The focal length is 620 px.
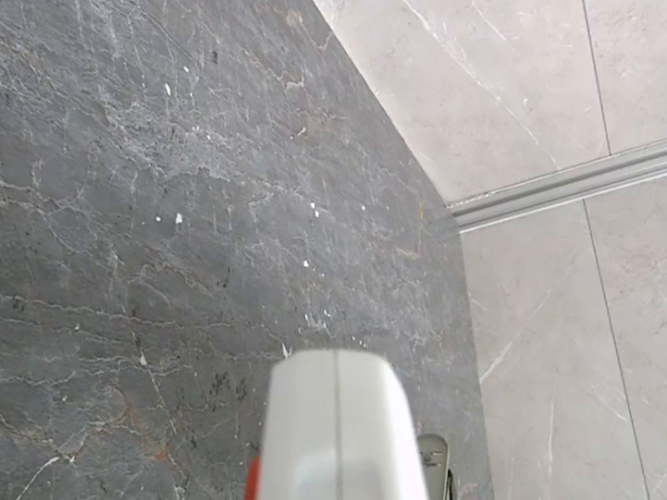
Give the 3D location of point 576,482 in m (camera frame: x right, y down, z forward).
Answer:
(0.319, 0.287, 0.800)

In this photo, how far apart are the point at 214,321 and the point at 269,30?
0.799ft

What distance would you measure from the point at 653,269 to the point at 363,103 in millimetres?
482

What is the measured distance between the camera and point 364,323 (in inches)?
20.37

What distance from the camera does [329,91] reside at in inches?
22.47

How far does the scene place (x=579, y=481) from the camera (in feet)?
2.621

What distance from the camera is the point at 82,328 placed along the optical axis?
9.78 inches

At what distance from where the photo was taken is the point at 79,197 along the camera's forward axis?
26.4 centimetres

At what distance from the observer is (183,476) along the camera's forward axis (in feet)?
0.914

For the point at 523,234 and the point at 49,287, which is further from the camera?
the point at 523,234

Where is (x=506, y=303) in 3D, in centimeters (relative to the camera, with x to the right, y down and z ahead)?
(25.9, 7.7, 93.2)

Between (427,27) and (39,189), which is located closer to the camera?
(39,189)

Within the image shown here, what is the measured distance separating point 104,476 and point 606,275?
2.627 ft

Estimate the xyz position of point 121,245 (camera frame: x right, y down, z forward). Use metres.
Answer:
(-0.096, -0.001, 0.279)

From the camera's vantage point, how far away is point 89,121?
28.1cm

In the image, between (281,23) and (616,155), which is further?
(616,155)

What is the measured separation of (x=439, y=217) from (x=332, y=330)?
438 mm

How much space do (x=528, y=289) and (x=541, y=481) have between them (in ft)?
0.850

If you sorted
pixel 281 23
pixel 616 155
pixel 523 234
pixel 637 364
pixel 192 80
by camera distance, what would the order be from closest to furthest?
pixel 192 80 < pixel 281 23 < pixel 637 364 < pixel 616 155 < pixel 523 234

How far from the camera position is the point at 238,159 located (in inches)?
15.41

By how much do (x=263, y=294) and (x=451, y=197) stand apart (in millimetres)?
635

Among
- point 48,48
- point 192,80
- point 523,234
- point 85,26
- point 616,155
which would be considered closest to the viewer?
point 48,48

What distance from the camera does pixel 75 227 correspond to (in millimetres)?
258
